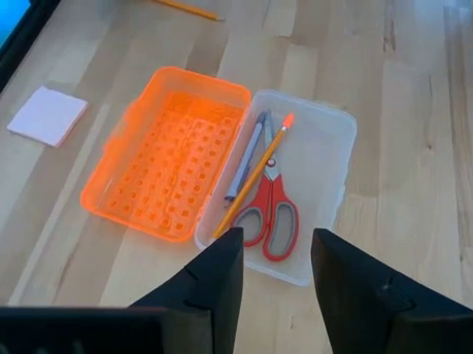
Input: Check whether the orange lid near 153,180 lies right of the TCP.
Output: No
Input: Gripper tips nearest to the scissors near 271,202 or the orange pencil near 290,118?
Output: The scissors
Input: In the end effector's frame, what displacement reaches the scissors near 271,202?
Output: Right by 0.6 inches / down by 3.7 inches / forward by 10.4 inches
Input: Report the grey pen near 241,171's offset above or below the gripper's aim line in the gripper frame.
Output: Down by 2.4 inches
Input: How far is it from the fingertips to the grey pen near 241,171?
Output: 11.6 inches
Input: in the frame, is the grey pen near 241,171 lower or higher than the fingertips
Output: Higher
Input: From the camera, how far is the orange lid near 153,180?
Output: 16.0 inches
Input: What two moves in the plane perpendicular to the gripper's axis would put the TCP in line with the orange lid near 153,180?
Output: Left by 5.0 inches / down by 2.9 inches
